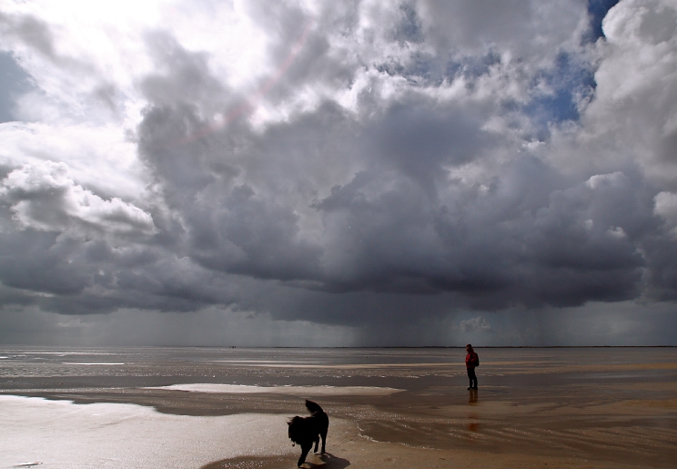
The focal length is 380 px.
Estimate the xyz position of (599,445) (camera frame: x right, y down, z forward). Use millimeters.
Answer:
(5451, 4427, 7186)

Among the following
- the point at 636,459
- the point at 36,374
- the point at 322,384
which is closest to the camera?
the point at 636,459

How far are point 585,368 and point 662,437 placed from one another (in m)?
26.1

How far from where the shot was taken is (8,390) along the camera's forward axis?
17565 mm

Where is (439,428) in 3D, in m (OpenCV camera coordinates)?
(2.58, 4.93, 9.14)

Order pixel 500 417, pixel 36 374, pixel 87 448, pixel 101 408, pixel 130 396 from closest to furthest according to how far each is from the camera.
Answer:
pixel 87 448 < pixel 500 417 < pixel 101 408 < pixel 130 396 < pixel 36 374

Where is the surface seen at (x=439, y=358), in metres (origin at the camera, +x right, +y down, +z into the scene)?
(16.63, 20.31, 59.56)

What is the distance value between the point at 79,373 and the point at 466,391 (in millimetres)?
25070

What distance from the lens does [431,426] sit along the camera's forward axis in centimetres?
938

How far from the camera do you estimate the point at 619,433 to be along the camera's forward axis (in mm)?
8109

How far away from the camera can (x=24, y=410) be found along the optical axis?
12.7 metres

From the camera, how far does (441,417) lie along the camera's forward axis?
1055 centimetres

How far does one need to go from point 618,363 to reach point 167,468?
44.6 metres

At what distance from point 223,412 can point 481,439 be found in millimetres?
7908

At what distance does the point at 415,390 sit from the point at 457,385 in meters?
3.12

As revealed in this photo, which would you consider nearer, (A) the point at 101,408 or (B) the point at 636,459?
(B) the point at 636,459

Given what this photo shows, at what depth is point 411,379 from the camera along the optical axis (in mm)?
22844

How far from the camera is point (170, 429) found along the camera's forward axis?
31.8 feet

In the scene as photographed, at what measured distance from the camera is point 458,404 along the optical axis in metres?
12.7

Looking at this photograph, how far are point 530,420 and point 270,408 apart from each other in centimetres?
794

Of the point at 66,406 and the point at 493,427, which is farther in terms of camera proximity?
the point at 66,406

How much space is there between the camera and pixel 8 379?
22306 mm

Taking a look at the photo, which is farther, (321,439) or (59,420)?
(59,420)
